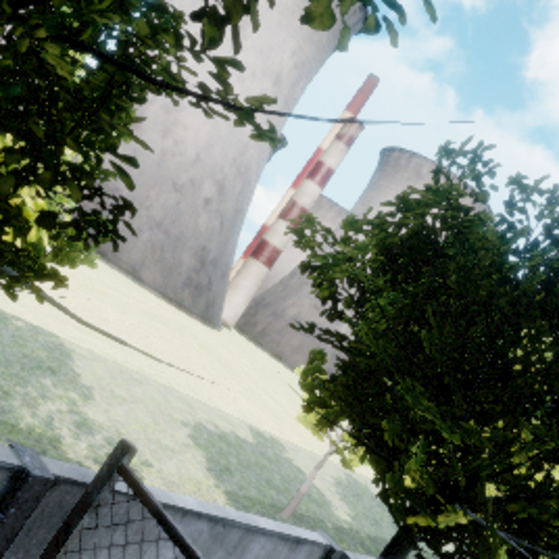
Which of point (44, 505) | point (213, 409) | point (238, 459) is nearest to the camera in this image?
point (44, 505)

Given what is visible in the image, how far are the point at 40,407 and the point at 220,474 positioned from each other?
7003mm

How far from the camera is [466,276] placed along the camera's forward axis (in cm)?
1011

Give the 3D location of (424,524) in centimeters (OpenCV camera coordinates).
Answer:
(257, 445, 1181)

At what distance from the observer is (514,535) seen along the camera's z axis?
12959 millimetres

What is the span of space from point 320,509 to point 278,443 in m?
8.53

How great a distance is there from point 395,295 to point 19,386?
382 inches

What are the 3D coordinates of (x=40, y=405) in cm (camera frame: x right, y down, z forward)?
(-588, 316, 1582)

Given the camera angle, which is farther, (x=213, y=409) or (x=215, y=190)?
(x=215, y=190)

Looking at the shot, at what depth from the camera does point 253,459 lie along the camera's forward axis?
84.9ft

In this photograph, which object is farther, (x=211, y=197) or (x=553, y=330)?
(x=211, y=197)

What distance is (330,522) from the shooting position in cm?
2436

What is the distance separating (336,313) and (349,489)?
23.5 m

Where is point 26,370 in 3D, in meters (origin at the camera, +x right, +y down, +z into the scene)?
(-6.97, 2.56, 17.72)

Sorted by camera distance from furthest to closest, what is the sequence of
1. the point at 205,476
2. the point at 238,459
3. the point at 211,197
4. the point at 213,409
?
the point at 211,197 → the point at 213,409 → the point at 238,459 → the point at 205,476

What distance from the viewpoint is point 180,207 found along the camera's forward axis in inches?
2980

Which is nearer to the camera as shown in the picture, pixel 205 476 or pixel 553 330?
pixel 553 330

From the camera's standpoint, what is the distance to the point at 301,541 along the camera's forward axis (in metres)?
4.66

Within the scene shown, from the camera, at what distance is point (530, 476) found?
11.1 metres

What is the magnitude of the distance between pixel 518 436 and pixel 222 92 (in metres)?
9.31

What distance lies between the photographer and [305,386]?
20.6 meters

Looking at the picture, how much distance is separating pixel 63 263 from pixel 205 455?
10.9 metres

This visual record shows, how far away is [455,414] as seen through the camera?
11081mm
